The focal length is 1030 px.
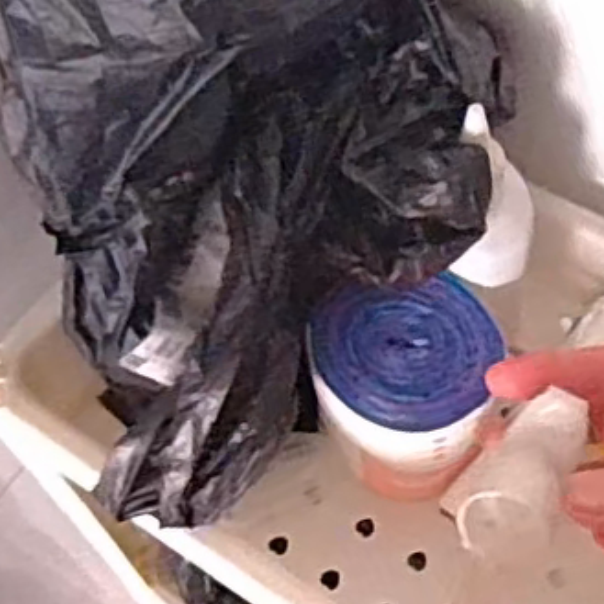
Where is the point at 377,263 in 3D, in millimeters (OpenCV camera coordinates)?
(33, -17, 444)

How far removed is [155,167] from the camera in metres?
0.409

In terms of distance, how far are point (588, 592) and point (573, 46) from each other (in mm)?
247

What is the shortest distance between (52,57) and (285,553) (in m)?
0.243

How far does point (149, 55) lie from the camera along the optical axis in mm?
376

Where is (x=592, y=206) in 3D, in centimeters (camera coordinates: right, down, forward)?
(14.4, -4.7, 50.3)

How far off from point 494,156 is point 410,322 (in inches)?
3.19

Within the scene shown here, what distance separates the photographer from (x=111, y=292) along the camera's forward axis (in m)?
0.442

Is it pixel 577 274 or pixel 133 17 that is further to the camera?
pixel 577 274

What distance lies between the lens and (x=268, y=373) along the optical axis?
406 millimetres

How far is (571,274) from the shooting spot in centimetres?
51.6

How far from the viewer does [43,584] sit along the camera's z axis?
0.776 metres

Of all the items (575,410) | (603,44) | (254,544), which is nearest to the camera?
(575,410)

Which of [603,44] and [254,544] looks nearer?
[603,44]

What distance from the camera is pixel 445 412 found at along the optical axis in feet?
1.406

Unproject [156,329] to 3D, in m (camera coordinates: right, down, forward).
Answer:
(-0.060, 0.011, 0.436)

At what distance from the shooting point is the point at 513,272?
17.53 inches

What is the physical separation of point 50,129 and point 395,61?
13.9 cm

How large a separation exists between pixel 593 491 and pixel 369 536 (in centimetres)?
19.0

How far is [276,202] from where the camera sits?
1.286 ft

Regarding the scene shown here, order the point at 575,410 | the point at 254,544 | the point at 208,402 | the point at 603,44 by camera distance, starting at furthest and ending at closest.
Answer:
the point at 254,544
the point at 603,44
the point at 208,402
the point at 575,410

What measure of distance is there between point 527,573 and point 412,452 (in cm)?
8.5

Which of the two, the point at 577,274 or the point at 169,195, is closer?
the point at 169,195
